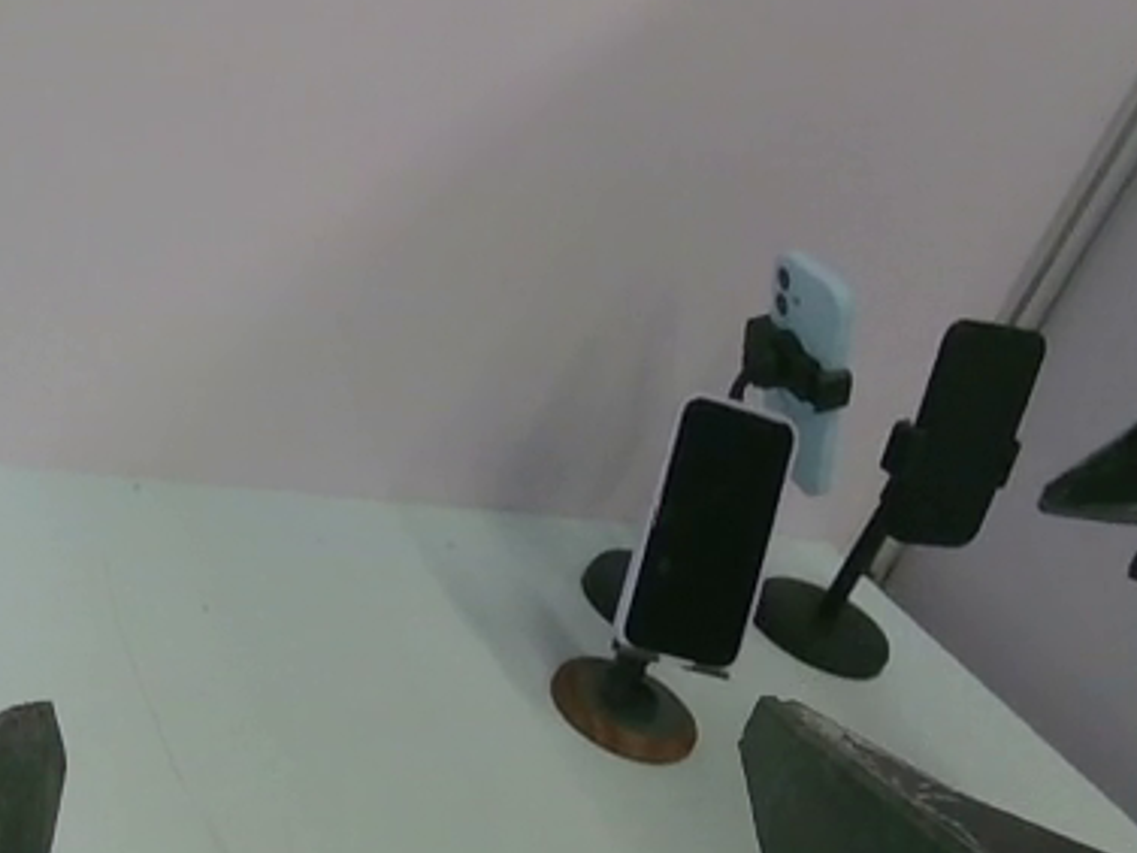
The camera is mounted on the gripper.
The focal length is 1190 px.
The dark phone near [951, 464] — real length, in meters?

0.148 meters

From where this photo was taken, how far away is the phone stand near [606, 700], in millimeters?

705 millimeters

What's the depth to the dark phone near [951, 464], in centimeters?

77.6 centimeters

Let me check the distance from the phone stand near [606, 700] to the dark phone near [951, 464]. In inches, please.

11.4 inches

